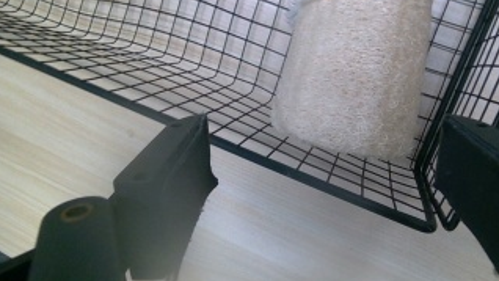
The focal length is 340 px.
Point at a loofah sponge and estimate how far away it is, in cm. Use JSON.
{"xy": [350, 60], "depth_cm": 13.6}
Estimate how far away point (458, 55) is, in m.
0.18
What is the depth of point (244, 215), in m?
0.23
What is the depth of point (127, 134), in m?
0.24
